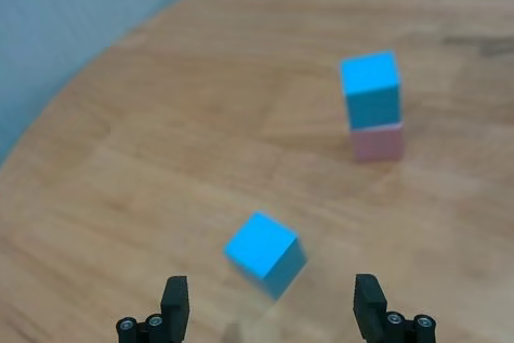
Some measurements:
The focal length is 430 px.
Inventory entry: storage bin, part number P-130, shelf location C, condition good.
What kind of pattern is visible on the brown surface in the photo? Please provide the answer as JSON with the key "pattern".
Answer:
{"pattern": "wood grain"}
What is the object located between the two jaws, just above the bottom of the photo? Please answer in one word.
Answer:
Block
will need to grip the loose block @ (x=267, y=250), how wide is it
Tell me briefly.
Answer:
To grasp the loose block @ (x=267, y=250), the gripper must open about 4.2 cm.
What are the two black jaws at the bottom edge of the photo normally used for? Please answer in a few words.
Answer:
Gripping and holding objects
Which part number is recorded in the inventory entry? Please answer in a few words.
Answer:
P-130
